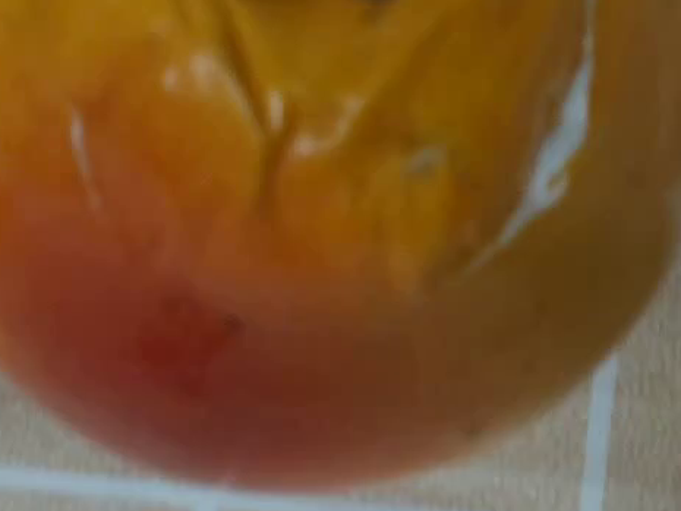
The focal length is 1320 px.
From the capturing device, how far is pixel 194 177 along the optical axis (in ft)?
0.318

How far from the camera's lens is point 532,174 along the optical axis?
0.336 ft

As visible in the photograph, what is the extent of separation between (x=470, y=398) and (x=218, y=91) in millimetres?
40

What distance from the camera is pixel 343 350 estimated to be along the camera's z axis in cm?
10.7

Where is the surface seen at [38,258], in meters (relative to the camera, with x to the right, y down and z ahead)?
(-0.025, 0.000, 0.110)

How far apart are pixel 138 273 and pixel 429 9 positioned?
3.1 centimetres

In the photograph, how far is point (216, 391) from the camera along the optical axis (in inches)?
4.40

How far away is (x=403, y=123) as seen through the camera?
0.307 ft

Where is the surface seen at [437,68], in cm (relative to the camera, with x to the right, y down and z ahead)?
(0.7, -1.3, 9.3)

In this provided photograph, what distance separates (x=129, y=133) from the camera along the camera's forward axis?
0.098m

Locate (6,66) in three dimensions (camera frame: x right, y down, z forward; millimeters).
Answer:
(-25, -14, 104)

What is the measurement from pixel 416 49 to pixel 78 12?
2.4cm

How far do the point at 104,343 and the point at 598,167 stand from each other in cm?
4.4

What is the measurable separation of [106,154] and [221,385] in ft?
0.074

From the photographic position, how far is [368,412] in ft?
0.374

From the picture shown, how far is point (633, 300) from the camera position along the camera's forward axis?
12.9 cm

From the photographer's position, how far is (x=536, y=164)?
10.2cm
